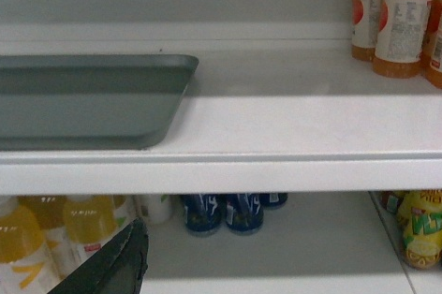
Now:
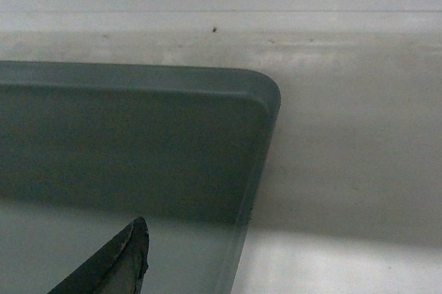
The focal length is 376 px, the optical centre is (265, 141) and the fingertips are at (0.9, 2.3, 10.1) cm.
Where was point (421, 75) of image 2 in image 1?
[263, 60]
